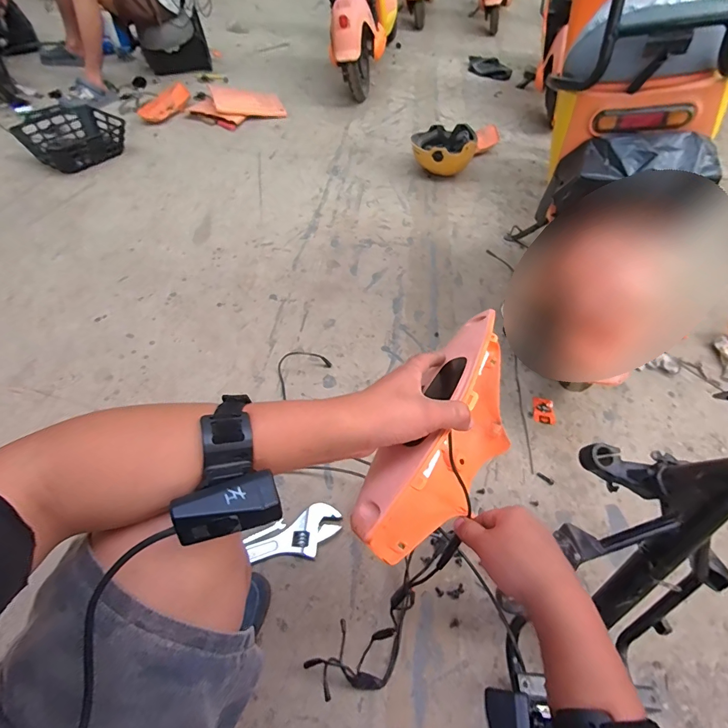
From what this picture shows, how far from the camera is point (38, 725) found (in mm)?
264

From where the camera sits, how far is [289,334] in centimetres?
103.8

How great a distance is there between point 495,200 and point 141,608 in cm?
165.5

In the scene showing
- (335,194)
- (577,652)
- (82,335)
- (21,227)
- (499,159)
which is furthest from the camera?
(499,159)

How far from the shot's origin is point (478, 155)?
5.728ft

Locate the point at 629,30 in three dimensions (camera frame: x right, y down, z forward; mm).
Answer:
(416, -524, 603)

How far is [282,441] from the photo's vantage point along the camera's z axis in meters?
0.305

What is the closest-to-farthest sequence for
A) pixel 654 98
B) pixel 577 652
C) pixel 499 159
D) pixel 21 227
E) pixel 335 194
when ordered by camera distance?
pixel 577 652, pixel 654 98, pixel 21 227, pixel 335 194, pixel 499 159

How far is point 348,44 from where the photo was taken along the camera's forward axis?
1.759m

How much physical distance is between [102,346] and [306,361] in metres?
0.504

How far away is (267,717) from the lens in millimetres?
583

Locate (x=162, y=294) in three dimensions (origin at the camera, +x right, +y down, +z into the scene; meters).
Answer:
(-0.571, -0.198, 1.090)

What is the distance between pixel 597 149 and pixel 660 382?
67.0 cm

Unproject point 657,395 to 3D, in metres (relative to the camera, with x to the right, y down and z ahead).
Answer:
(0.782, 0.083, 1.024)

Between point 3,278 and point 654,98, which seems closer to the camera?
point 654,98

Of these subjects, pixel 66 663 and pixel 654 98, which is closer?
pixel 66 663

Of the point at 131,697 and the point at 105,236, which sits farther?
the point at 105,236

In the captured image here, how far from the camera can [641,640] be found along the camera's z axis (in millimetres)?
698

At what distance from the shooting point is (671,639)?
698 mm

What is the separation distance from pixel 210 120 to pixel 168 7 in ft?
2.168

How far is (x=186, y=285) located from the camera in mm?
1120

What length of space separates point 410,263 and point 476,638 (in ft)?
3.308

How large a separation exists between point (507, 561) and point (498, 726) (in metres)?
0.109
